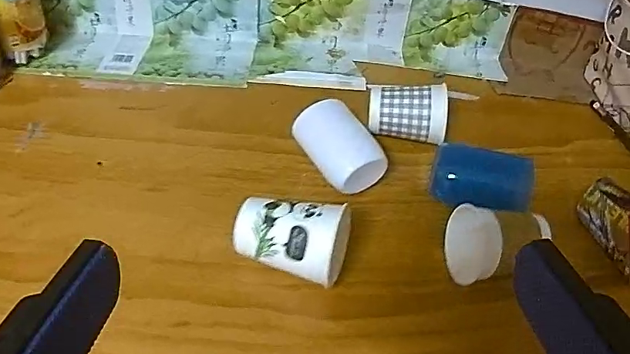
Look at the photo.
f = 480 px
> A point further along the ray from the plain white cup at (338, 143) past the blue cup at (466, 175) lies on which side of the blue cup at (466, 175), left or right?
right
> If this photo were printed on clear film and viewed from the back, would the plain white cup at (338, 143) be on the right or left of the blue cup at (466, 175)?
right
